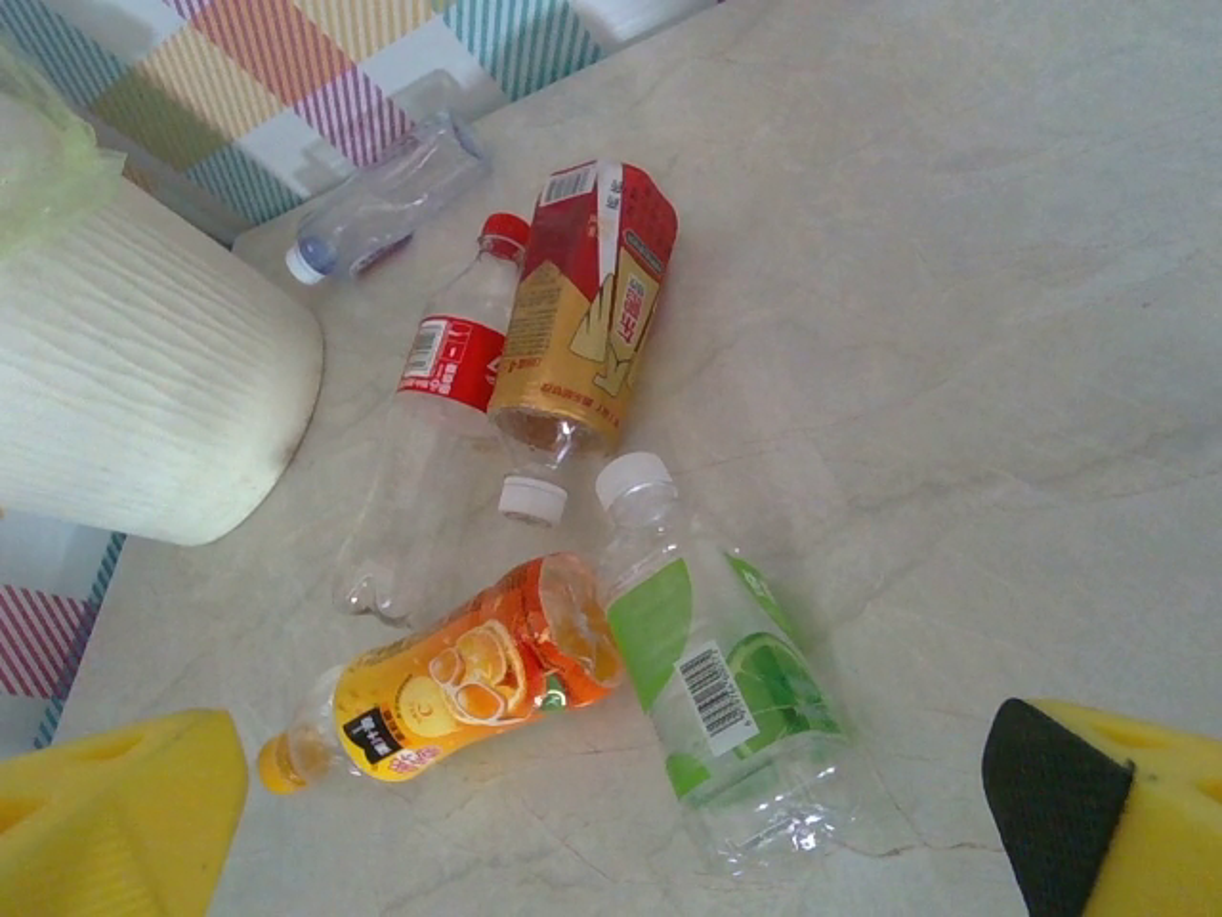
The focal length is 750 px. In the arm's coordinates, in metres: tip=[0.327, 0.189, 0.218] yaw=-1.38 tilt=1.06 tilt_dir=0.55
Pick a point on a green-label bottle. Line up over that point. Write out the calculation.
Green-label bottle: at (720, 681)
Where the gripper would land: (946, 815)
Offset right in the image ~ -0.050 m
Offset up in the image ~ 0.040 m
Image right, in the arm's axes = (cos(yaw), sin(yaw)) = (cos(-1.38), sin(-1.38)) = (0.190, -0.982)
Image up, in the arm's axes = (-sin(yaw), cos(yaw)) = (0.982, 0.190)
Move = offset right * image right + offset up * image up = -0.050 * (0.190, -0.982) + 0.040 * (0.982, 0.190) = (0.030, 0.057) m
New position = tip + move = (0.327, 0.189) + (0.030, 0.057) = (0.357, 0.246) m
Length of the move = sqrt(0.030**2 + 0.057**2) = 0.064 m
Lined up already (within 0.02 m)? 0.064 >= 0.02, so no
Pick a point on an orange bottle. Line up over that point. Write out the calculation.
Orange bottle: at (453, 681)
Where the gripper would land: (946, 815)
Offset right in the image ~ -0.170 m
Offset up in the image ~ 0.055 m
Image right, in the arm's axes = (cos(yaw), sin(yaw)) = (cos(-1.38), sin(-1.38)) = (0.190, -0.982)
Image up, in the arm's axes = (-sin(yaw), cos(yaw)) = (0.982, 0.190)
Move = offset right * image right + offset up * image up = -0.170 * (0.190, -0.982) + 0.055 * (0.982, 0.190) = (0.022, 0.177) m
New position = tip + move = (0.327, 0.189) + (0.022, 0.177) = (0.349, 0.366) m
Length of the move = sqrt(0.022**2 + 0.177**2) = 0.178 m
Lined up already (within 0.02 m)? 0.178 >= 0.02, so no
